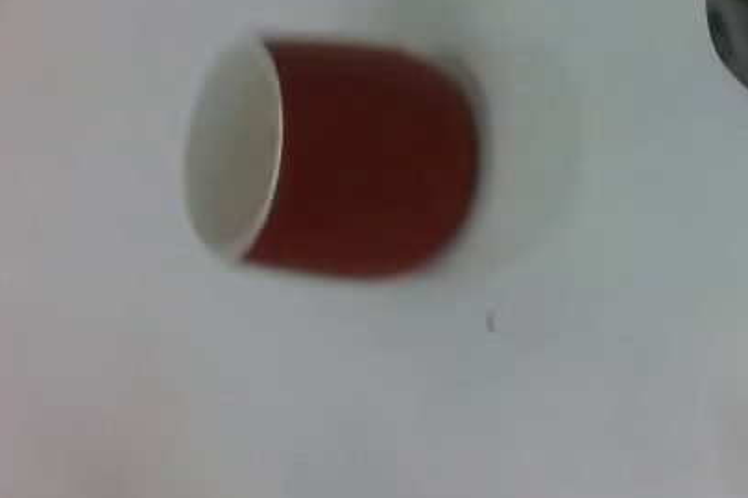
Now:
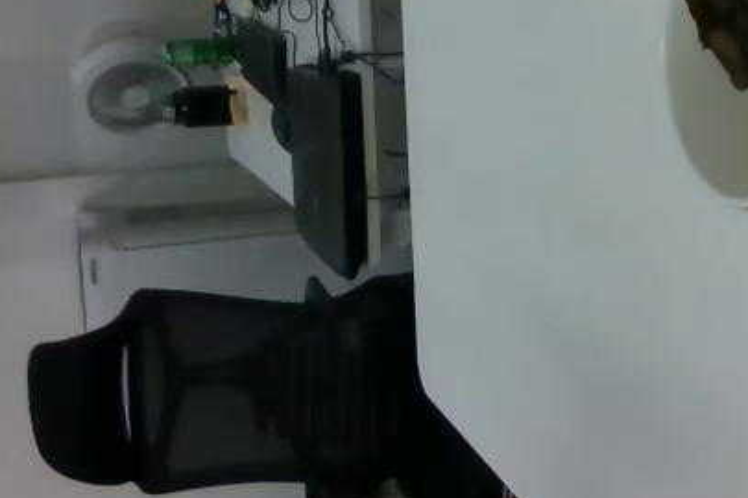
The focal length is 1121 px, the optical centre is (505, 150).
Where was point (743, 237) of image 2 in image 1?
[253, 336]
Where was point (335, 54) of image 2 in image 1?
out of view
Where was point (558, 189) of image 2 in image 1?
[101, 317]
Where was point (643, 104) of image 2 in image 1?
[186, 232]
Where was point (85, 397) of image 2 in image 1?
out of view
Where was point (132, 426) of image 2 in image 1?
out of view
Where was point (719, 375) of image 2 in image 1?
[222, 463]
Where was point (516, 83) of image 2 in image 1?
[74, 223]
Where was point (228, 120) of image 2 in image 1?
out of view
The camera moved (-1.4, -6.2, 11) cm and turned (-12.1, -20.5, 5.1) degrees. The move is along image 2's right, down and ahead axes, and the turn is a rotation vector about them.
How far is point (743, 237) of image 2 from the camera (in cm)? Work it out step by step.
Match in image 1: (253, 336)
Lens distortion: small
Corrected for the turn = (253, 336) rotated by (12.1, 20.5, -5.1) degrees = (667, 98)
Disparity in y = 98 - 237 = -139 px
Pixels from centre = 98 - 150 = -52 px
Depth = (focal length * move down - pixels from centre * move ahead) / disparity = (1121 * (-6.2) - (-52) * 11) / (-139) = (-6950.2 - (-572)) / (-139) = -6378.2 / (-139) = 45.9 cm
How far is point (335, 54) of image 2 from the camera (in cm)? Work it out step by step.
Match in image 1: out of view, so can't triangulate
Depth by eye ~ 146.7 cm
